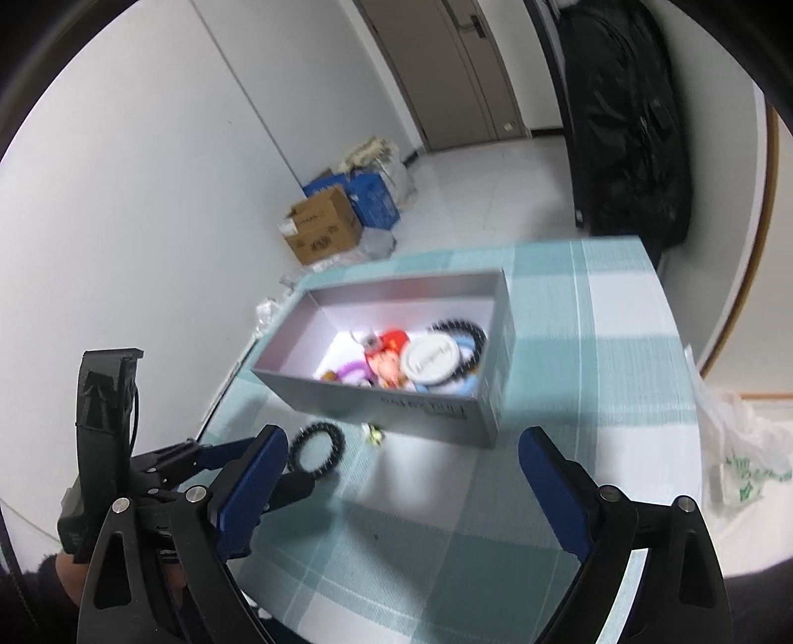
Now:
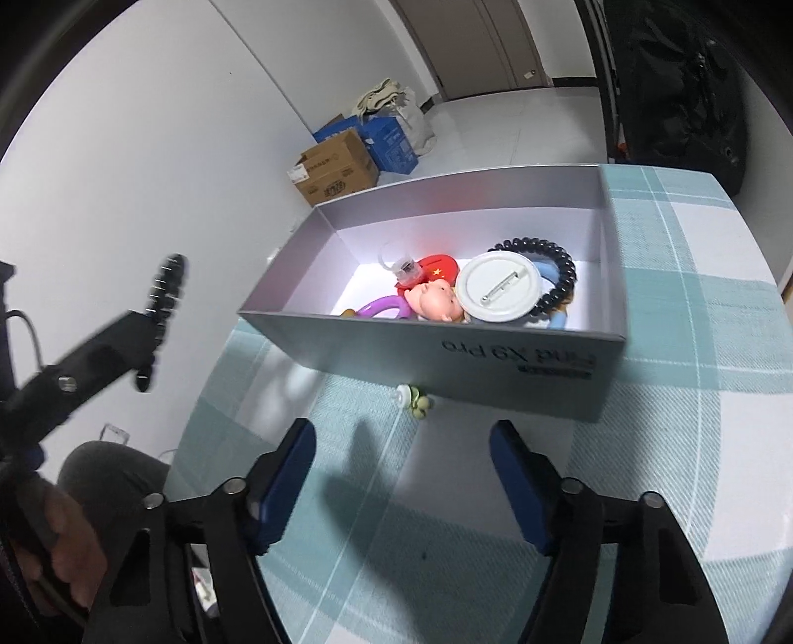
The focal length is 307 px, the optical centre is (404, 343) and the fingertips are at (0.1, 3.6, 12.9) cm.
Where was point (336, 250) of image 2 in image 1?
[321, 322]
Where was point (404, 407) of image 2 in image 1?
[366, 440]
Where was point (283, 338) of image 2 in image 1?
[283, 389]
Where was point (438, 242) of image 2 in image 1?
[395, 320]
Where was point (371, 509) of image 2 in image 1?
[342, 509]
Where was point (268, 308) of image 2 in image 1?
[270, 367]
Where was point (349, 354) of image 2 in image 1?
[327, 403]
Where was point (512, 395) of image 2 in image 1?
[433, 430]
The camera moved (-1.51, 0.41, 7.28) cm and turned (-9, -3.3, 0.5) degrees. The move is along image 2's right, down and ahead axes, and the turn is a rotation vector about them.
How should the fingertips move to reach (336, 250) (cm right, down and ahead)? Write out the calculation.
Same point in image 1: (321, 322)
Lens distortion: too large to triangulate
Estimated depth ~ 21.7 cm
Right of the camera ~ -5.1 cm
Down from the camera ~ -6.9 cm
From the fingertips = (right, down, depth) - fingertips = (-5.1, -6.9, 21.7) - (0.1, 3.6, 12.9) = (-5.2, -10.5, 8.8) cm
Between the fingers? no
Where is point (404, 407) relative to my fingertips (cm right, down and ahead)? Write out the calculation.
Same point in image 1: (366, 440)
Lens distortion: too large to triangulate
Estimated depth ~ 14.4 cm
Right of the camera = (x - centre x) * depth / focal length = (404 - 404) * 14.4 / 307 = 0.0 cm
Down from the camera = (y - centre y) * depth / focal length = (407 - 343) * 14.4 / 307 = 3.0 cm
From the fingertips = (right, down, depth) - fingertips = (0.0, 3.0, 14.4) - (0.1, 3.6, 12.9) = (-0.1, -0.6, 1.5) cm
Between the fingers? no
